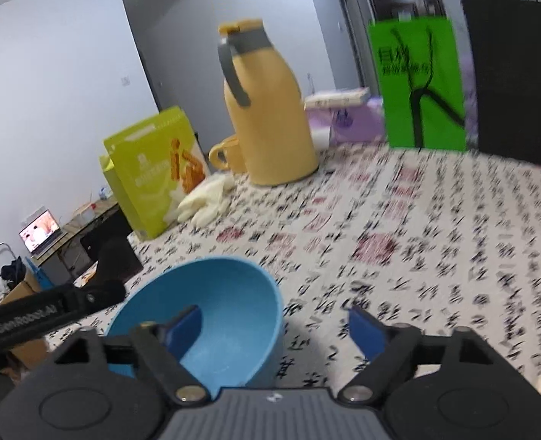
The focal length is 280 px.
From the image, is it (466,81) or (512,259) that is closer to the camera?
(512,259)

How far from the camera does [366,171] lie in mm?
506

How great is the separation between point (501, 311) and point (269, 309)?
8.42 inches

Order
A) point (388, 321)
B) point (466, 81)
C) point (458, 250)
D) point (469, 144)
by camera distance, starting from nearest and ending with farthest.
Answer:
point (388, 321), point (458, 250), point (466, 81), point (469, 144)

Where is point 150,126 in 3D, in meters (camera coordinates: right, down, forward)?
(-0.233, -0.186, 0.502)

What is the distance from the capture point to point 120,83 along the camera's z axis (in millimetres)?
2281

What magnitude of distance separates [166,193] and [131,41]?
280.1 cm

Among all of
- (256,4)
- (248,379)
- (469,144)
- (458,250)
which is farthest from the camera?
(256,4)

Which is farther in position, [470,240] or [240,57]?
[240,57]

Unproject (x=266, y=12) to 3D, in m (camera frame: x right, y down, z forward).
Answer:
(-0.051, -2.278, 2.492)

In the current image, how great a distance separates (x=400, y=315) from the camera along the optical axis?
227 mm

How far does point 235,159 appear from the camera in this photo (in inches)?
26.22

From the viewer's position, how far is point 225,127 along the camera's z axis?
3.70 meters

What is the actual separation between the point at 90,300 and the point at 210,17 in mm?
3795

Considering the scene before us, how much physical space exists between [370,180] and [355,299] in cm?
27.3

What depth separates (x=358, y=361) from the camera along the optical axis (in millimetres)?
201

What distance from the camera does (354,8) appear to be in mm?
3213

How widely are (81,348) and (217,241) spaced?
35.8 centimetres

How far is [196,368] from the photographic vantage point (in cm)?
23.0

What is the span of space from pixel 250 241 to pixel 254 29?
1.249 ft

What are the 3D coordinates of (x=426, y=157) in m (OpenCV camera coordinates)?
(0.306, -0.128, 0.493)

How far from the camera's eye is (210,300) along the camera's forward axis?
0.27 m

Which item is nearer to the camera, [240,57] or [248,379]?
[248,379]
